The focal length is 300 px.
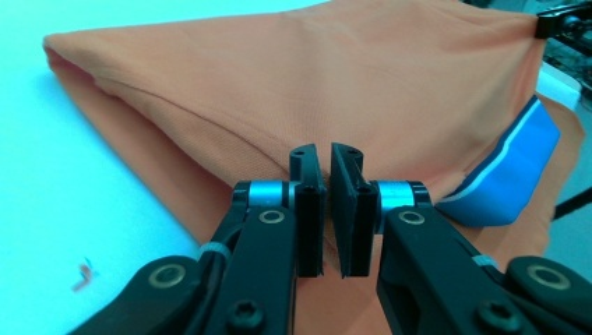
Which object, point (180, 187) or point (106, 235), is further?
point (180, 187)

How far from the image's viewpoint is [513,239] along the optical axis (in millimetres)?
211

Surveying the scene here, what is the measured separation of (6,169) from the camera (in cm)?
14.8

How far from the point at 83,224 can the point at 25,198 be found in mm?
30

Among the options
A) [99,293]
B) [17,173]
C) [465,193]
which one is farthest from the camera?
[465,193]

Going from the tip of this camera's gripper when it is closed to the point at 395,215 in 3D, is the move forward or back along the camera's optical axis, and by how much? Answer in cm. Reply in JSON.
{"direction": "back", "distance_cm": 3.7}

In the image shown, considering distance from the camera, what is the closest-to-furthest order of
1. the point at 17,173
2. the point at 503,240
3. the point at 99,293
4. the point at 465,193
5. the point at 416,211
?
the point at 416,211
the point at 99,293
the point at 17,173
the point at 465,193
the point at 503,240

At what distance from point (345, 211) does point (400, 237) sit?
2.6 cm

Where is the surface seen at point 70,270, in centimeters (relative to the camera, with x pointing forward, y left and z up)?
(12.8, 9.6, -4.4)

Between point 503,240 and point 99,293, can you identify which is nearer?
point 99,293

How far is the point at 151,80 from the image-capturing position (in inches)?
6.98

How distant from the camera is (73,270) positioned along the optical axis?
0.129m

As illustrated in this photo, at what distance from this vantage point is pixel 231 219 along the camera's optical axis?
83 mm

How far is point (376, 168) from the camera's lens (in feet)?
0.561

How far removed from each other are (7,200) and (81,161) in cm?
3.4

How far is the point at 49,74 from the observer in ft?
0.638

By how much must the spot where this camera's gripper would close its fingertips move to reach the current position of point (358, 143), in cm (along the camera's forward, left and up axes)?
(7.0, -2.8, 2.2)

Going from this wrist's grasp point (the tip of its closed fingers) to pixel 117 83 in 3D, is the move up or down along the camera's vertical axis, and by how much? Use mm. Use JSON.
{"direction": "up", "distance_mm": 56}

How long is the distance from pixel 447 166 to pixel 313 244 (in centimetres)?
14.0

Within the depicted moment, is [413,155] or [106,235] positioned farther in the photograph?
[413,155]

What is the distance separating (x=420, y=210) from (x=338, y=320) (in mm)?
86

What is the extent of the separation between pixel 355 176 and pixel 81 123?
0.169 metres

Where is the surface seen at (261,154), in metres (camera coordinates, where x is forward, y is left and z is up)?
(0.152, 0.017, 0.007)

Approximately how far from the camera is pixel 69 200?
5.77 inches

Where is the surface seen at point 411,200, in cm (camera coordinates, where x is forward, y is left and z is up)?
(8.8, -3.3, -1.0)

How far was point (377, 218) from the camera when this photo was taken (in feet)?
0.290

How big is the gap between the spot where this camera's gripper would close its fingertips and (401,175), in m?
0.081
